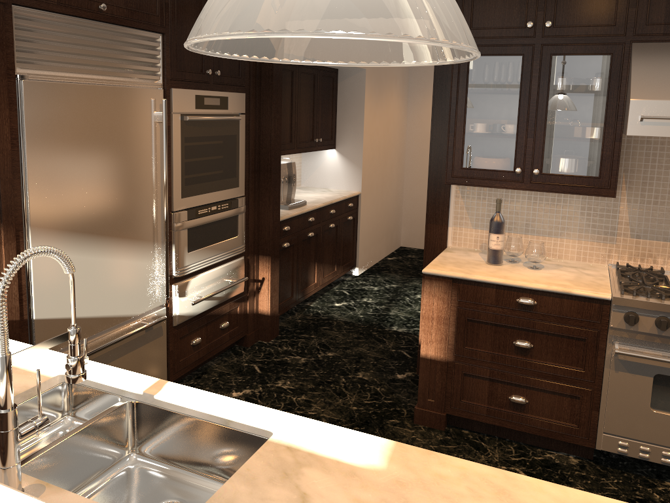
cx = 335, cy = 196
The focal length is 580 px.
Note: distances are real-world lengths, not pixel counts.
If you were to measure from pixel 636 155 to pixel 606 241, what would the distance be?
1.68 ft

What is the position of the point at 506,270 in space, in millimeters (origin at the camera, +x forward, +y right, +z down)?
(3167, 942, 401)

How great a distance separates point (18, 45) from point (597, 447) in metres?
3.27

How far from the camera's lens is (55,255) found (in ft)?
4.19

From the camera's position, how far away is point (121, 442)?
1.70m

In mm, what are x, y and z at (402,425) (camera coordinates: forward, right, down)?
(3261, 382, 1289)

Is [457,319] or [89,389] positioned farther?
[457,319]

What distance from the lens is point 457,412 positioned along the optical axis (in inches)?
126

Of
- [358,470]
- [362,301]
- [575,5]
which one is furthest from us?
[362,301]

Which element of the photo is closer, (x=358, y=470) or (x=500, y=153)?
(x=358, y=470)

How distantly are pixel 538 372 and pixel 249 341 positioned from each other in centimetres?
211

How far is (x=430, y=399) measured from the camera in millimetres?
3248

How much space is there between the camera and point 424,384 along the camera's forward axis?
324 cm

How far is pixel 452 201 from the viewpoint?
367 cm

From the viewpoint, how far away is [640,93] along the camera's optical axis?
2.68 metres

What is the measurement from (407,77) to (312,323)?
12.1ft

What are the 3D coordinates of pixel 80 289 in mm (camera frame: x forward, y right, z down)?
(2769, -1222, 445)

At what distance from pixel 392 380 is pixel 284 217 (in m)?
1.49

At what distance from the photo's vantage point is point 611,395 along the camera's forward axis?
2844 millimetres

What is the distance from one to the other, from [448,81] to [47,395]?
2.75m

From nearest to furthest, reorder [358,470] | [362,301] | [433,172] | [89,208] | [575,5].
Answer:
[358,470]
[89,208]
[575,5]
[433,172]
[362,301]

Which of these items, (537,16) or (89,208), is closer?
(89,208)

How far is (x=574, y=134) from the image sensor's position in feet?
10.1
